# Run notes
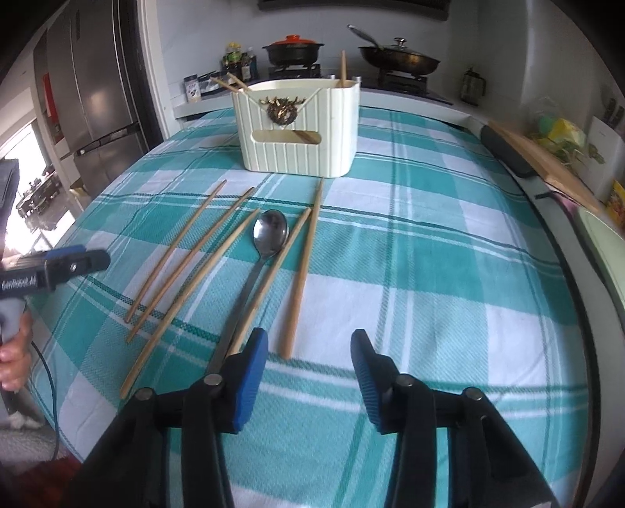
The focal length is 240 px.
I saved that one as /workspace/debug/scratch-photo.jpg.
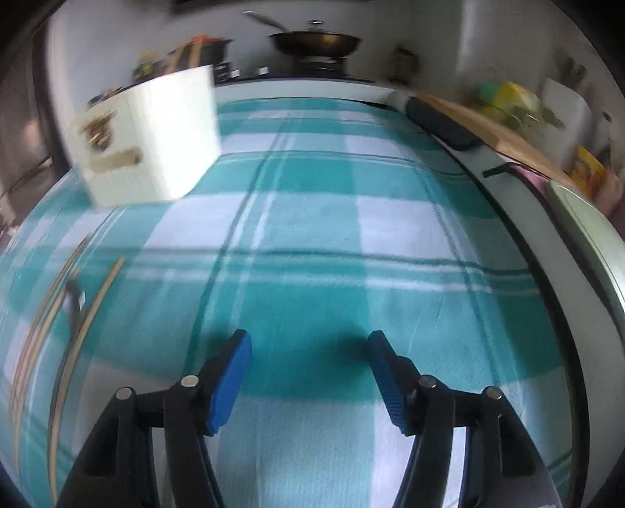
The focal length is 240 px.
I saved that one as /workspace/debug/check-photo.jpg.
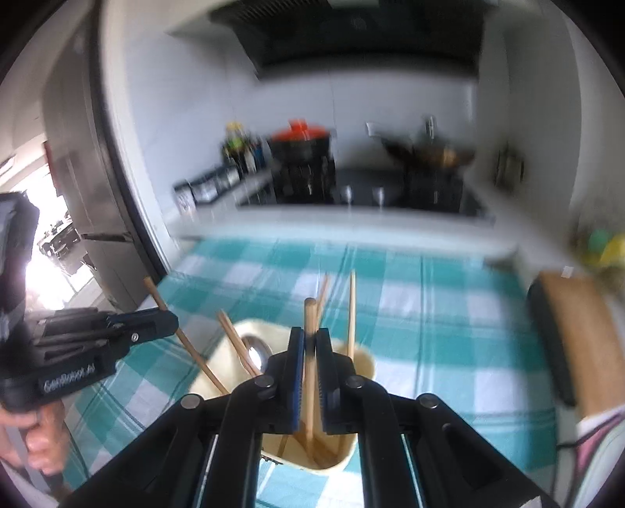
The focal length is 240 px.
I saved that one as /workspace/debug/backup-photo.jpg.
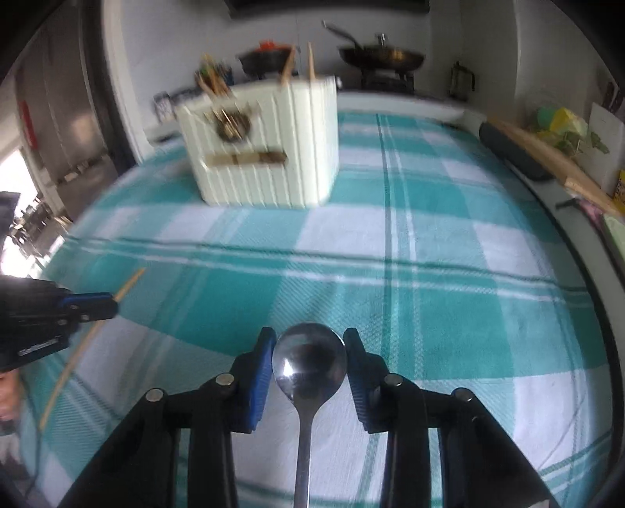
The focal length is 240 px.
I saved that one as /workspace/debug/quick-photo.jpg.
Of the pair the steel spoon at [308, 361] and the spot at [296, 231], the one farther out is the spot at [296, 231].
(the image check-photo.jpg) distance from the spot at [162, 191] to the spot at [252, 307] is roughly 159 mm
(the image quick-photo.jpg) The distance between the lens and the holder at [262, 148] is 200 mm.
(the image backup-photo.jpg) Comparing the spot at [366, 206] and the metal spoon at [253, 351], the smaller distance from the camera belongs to the metal spoon at [253, 351].
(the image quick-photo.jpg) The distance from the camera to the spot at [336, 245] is 204 mm.
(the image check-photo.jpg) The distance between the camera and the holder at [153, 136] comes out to 152 mm.
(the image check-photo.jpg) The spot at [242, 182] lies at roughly 226 mm from the camera.
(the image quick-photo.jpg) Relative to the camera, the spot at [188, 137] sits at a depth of 201 mm.
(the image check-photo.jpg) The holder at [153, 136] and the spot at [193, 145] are 52 mm apart.
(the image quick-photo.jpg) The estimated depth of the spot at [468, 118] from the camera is 426 mm.
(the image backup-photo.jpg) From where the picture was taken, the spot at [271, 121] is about 936 mm away.
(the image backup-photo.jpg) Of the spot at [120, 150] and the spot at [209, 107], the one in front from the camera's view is the spot at [120, 150].
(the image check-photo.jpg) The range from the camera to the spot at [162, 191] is 195 mm.
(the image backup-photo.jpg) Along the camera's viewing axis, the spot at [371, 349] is 351 mm out.
